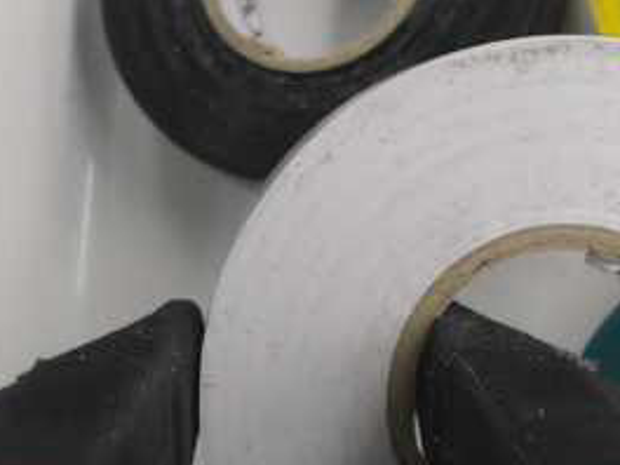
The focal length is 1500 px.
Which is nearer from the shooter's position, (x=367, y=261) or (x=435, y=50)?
(x=367, y=261)

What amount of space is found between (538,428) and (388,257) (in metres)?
0.035

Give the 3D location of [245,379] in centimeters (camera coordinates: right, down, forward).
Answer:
(-0.6, 1.3, 13.3)

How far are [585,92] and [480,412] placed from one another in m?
0.037

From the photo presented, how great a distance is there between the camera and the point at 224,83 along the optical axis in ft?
0.733

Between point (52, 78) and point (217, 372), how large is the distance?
0.400 ft

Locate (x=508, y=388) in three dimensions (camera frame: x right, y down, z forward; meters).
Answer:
(0.015, 0.012, 0.110)

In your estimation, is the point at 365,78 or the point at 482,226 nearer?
the point at 482,226

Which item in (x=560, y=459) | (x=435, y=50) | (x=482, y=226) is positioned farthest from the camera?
(x=435, y=50)

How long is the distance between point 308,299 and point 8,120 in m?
0.116

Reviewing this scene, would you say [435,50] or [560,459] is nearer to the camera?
[560,459]

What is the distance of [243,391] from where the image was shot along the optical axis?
133 millimetres

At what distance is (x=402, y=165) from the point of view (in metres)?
0.132

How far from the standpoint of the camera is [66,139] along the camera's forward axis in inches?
9.62

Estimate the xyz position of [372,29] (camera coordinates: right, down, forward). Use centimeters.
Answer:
(1.0, -3.2, 23.7)

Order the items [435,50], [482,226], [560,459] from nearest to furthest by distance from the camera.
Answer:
[560,459] < [482,226] < [435,50]

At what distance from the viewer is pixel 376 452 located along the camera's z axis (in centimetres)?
13.3

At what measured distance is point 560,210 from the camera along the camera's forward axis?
0.132m

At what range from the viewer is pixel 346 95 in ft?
0.714

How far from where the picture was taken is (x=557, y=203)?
0.433ft

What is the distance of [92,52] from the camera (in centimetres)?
24.7

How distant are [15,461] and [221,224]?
0.145 metres
